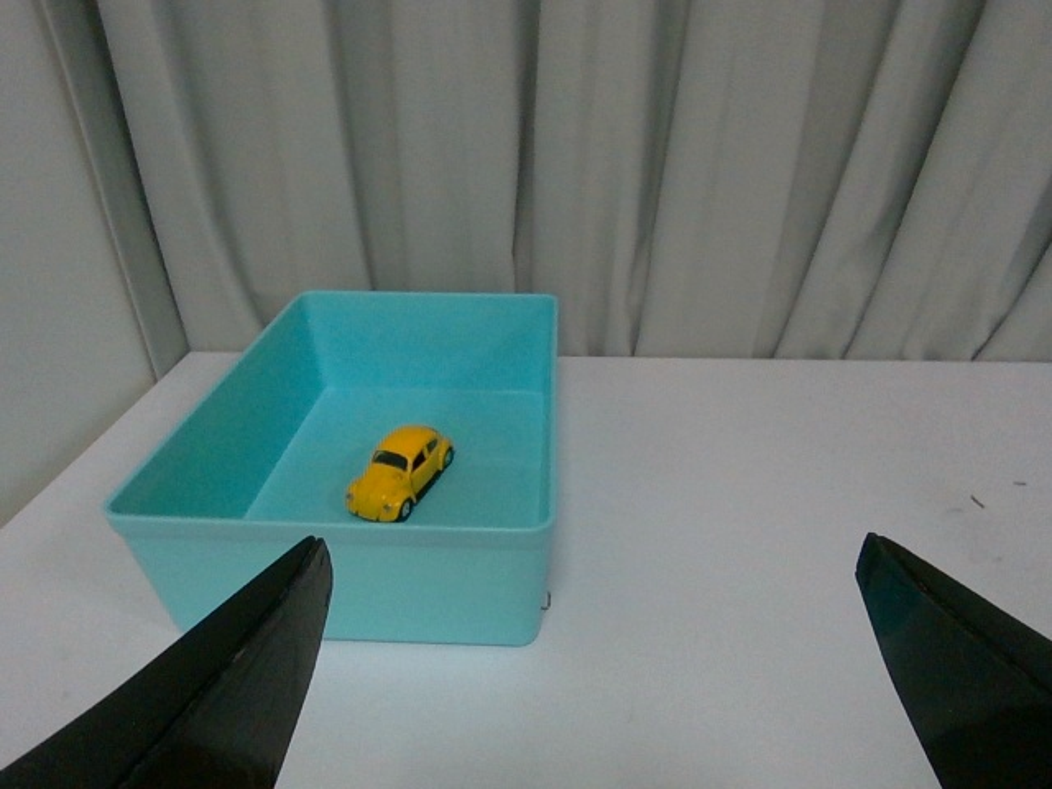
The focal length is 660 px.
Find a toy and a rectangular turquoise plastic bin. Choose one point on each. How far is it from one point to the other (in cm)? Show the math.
Toy: pixel (415, 452), depth ≈ 47.8 cm
Rectangular turquoise plastic bin: pixel (253, 472), depth ≈ 49.0 cm
Offset in the image plane ≈ 12.4 cm
Depth offset = 49.0 − 47.8 = 1.2 cm
Distance = √(offset in the image plane² + depth offset²) = √(12.4² + 1.2²) = 12.5 cm
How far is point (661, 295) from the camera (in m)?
0.645
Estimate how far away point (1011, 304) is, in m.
0.657
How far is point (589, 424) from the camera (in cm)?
62.4
